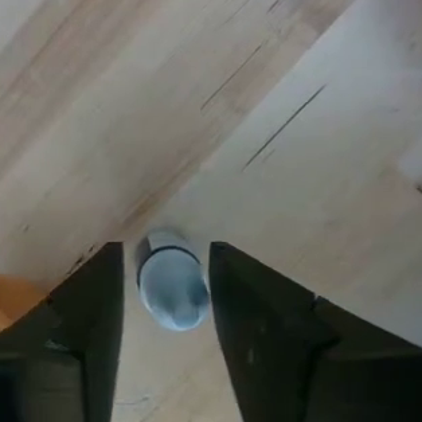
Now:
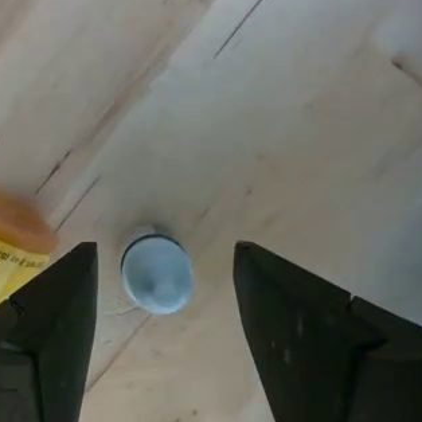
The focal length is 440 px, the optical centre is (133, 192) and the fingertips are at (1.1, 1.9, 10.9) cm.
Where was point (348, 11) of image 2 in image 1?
[378, 134]
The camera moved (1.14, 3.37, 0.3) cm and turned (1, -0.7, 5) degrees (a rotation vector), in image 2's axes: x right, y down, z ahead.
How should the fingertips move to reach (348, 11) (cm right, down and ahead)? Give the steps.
Same point in image 1: (378, 134)
Lens distortion: small
With the camera's turn undone = (378, 134) rotated by (-1, 0.7, -5) degrees = (379, 120)
Shift in y = 120 - 11 = 109 px
Pixels from centre = 120 - 192 = -72 px
Depth = (focal length * move down - pixels from centre * move ahead) / shift = (440 * 3.37 - (-72) * 0.3) / 109 = (1482.8 - (-21.6)) / 109 = 1504.4 / 109 = 13.8 cm
Right of the camera = (x - centre x) * depth / focal length = (348 - 133) * 13.8 / 440 = 6.7 cm
Down from the camera = (y - centre y) * depth / focal length = (11 - 192) * 13.8 / 440 = -5.7 cm
From the fingertips = (right, down, depth) - fingertips = (6.7, -5.7, 13.8) - (1.1, 1.9, 10.9) = (5.6, -7.6, 2.9) cm
Would the fingertips close on that exact spot? no
